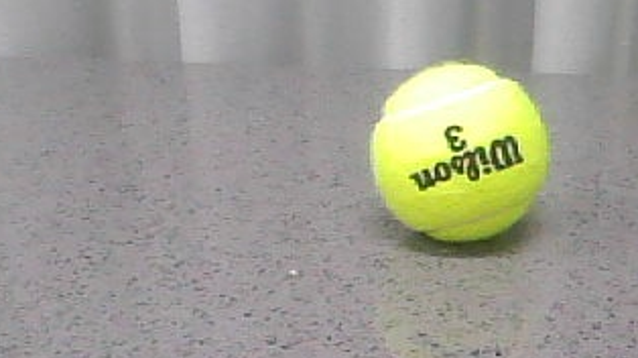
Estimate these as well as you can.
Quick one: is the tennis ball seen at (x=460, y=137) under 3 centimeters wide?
no
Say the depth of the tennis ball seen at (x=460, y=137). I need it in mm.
359 millimeters
